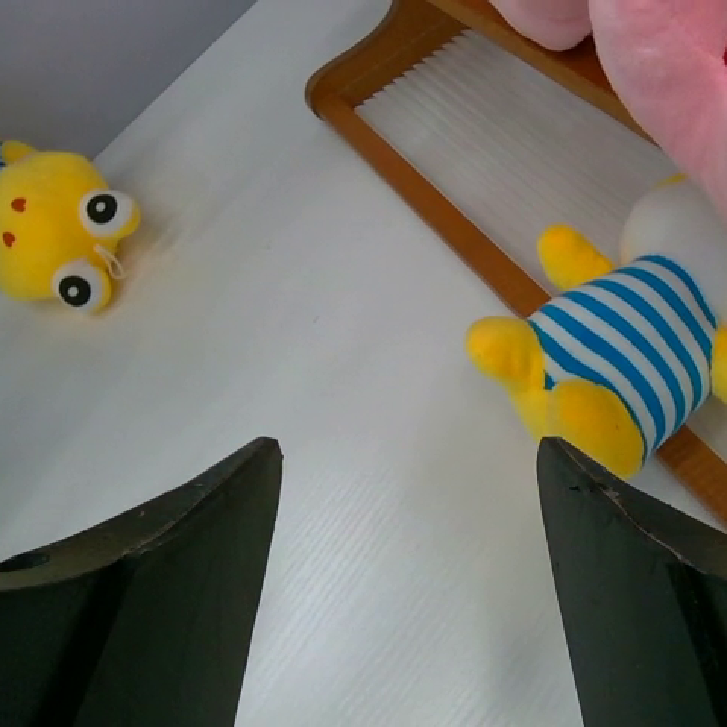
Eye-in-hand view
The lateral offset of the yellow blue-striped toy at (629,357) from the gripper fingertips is 8.3 centimetres to the right.
